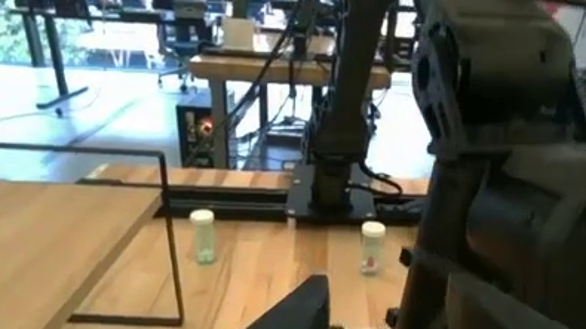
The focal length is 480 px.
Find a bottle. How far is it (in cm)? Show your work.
Location: (201, 217)
Edges: (201, 209), (205, 264)
Apparent size = sqrt((205 - 201)^2 + (264 - 209)^2) = 55 px
Real size: about 6.8 cm
Distance from the camera = focal length * real size / apparent size = 480 * 6.8 / 55 = 59.3 cm
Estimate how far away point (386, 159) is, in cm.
298.0
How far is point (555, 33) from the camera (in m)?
0.24
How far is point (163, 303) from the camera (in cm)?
50.8
